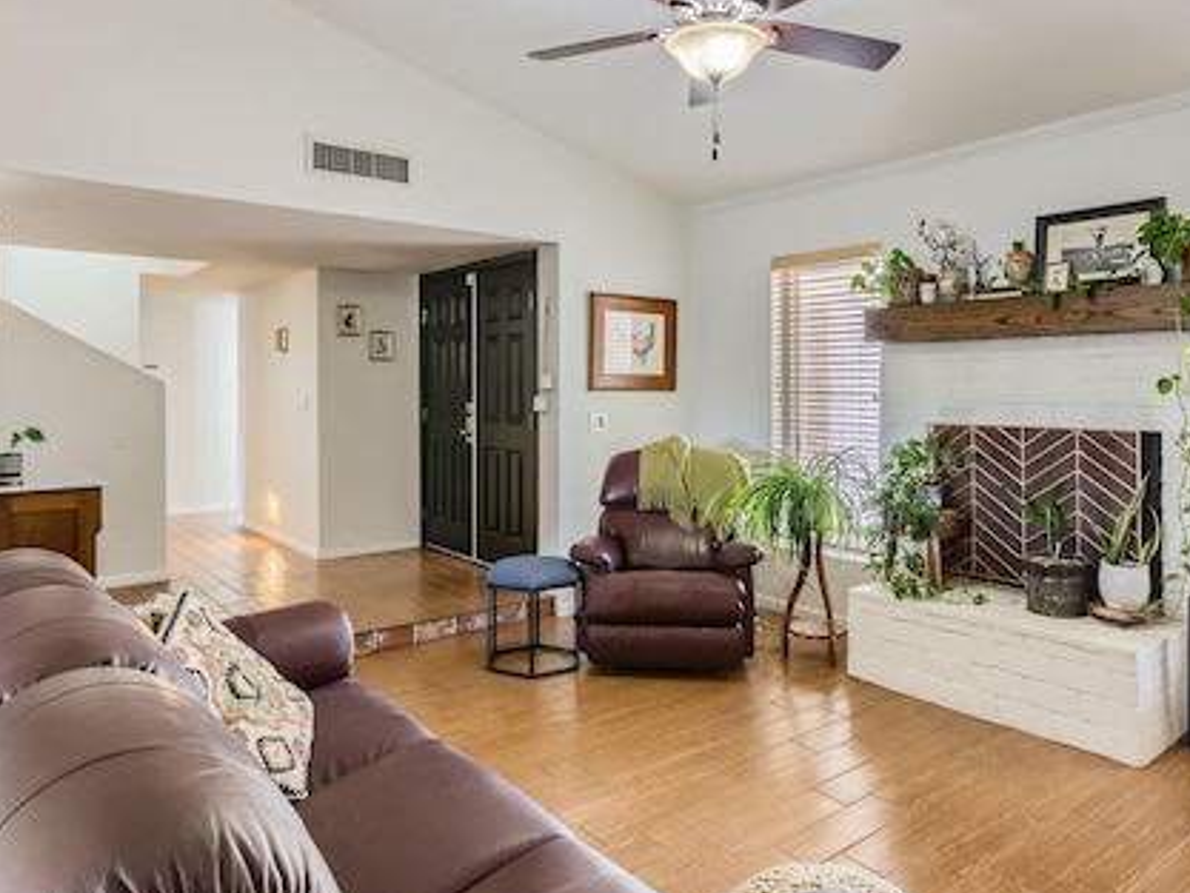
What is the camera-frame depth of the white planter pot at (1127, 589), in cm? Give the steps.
Edges: (1097, 586), (1151, 586)
Real size across the line of sight ≈ 20.5 cm
Size in pixels = 1151 - 1097 = 54 px
Focal length ≈ 870 px
Distance = focal length · real size / size in pixels = 870 · 20.5 / 54 = 330.3 cm
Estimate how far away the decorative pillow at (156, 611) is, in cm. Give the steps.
Edges: (134, 615), (189, 591)
Real size across the line of sight ≈ 13.9 cm
Size in pixels = √((189 - 134)² + (615 - 591)²) = 60 px
Distance = focal length · real size / size in pixels = 870 · 13.9 / 60 = 201.6 cm
